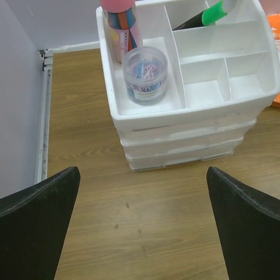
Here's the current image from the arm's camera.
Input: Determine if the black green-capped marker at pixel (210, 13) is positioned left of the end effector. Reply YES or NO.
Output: NO
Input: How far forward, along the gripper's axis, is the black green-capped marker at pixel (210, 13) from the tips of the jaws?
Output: 24.5 centimeters
